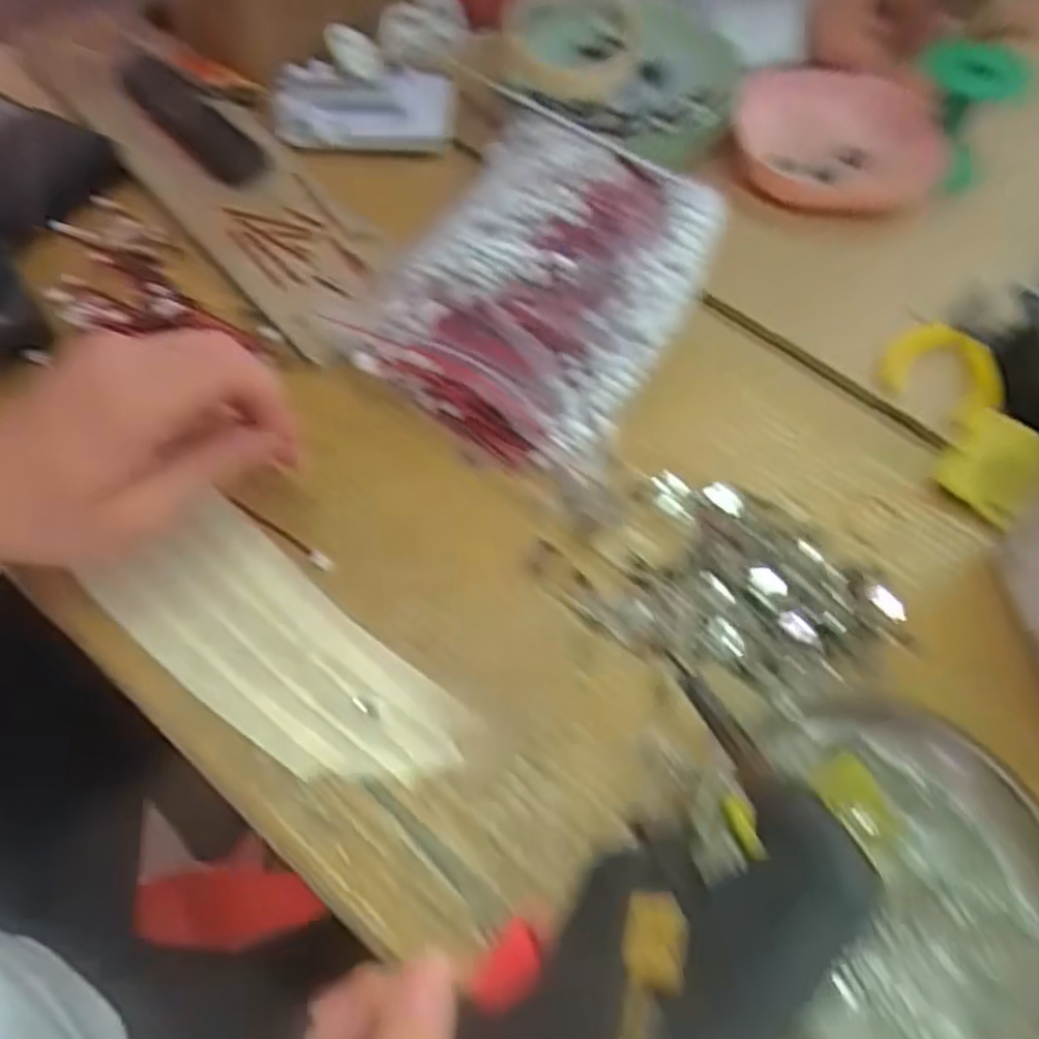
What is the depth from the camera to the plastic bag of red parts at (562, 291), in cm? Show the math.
Edges: (629, 156), (455, 432)
Actual size parallel to the image plane ≈ 18.2 cm
Size in the image = √((629 - 455)² + (432 - 156)²) = 326 px
Focal length ≈ 760 px
Depth = focal length × actual size / size in the image = 760 × 18.2 / 326 = 42.4 cm
